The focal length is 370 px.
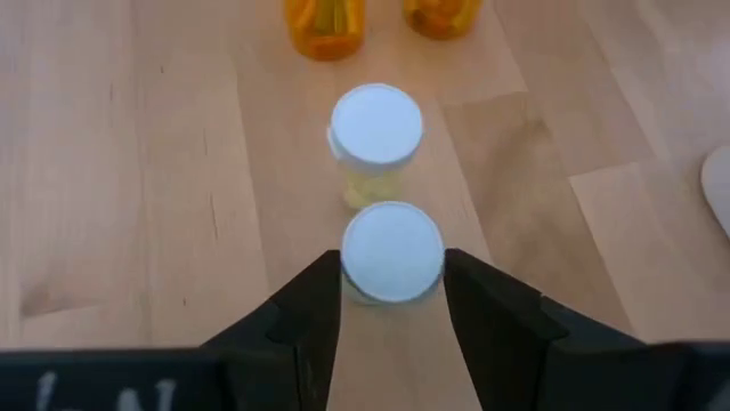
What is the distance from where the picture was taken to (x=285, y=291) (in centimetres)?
7.6

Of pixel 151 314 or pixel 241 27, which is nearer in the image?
pixel 151 314

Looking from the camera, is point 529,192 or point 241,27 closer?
point 529,192

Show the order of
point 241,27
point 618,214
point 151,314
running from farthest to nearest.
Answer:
point 241,27 > point 618,214 > point 151,314

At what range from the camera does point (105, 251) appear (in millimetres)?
148

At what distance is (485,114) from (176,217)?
14.6 centimetres

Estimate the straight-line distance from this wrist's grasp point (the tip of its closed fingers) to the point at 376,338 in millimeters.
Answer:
47

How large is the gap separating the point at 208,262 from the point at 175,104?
0.077m

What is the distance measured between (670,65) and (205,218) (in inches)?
9.44

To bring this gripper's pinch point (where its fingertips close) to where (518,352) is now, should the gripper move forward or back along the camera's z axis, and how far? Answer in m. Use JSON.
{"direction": "back", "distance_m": 0.041}

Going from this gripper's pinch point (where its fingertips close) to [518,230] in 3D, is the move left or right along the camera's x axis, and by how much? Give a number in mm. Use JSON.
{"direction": "right", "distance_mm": 55}

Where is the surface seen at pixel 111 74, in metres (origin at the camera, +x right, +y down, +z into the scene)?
(-0.121, -0.062, 0.173)

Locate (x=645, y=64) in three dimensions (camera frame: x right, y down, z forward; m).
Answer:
(0.144, -0.073, 0.189)

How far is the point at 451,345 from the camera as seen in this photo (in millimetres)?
142

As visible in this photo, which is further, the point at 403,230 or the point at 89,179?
the point at 89,179

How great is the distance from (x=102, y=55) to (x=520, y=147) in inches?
8.03

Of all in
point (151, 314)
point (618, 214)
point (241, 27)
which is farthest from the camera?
point (241, 27)

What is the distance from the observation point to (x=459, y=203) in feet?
0.528

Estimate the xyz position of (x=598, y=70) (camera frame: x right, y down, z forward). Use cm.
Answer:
(11.8, -6.9, 18.7)

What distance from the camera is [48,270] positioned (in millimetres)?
144

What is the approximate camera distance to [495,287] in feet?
0.262

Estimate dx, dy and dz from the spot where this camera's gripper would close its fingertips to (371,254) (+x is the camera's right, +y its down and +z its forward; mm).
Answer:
(-9, -6, -14)

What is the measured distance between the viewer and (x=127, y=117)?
167 mm

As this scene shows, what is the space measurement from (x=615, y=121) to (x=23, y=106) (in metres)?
0.276

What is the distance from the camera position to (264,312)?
0.221 ft

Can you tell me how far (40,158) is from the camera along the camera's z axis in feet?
0.519

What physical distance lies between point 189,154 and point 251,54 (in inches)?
2.32
